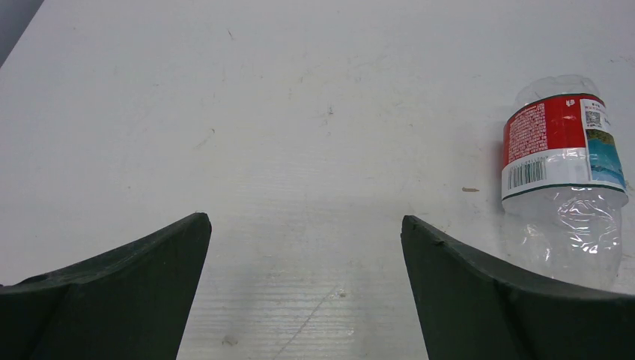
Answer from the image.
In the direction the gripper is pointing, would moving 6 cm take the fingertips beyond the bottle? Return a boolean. True
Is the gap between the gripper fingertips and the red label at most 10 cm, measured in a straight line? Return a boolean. False
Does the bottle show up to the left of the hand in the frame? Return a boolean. False
